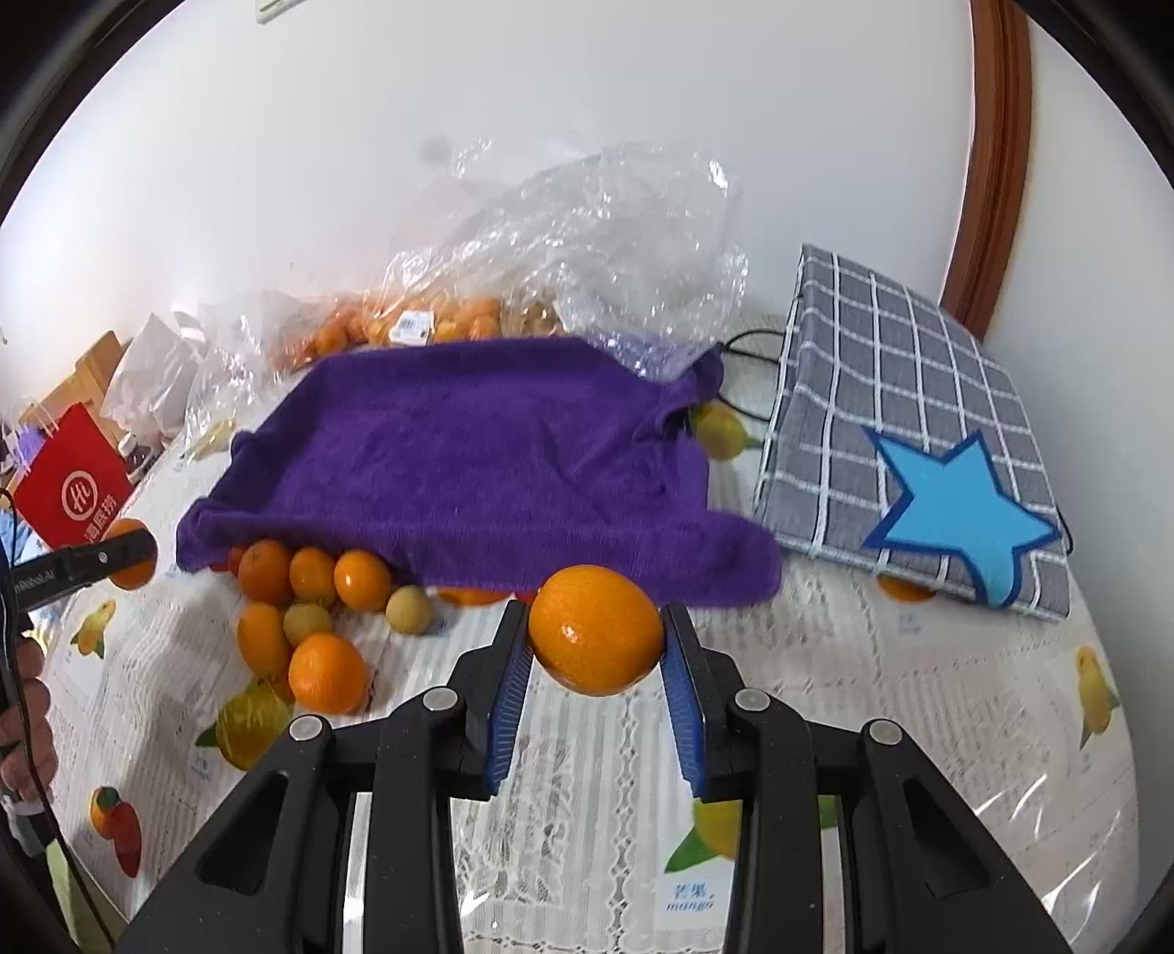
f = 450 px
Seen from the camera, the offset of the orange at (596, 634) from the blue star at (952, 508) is 0.222 m left, 0.026 m down and 0.117 m back.
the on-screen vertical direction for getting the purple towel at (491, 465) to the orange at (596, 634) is down
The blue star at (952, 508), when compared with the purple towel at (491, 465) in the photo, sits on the right.
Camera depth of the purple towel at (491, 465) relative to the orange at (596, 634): farther.
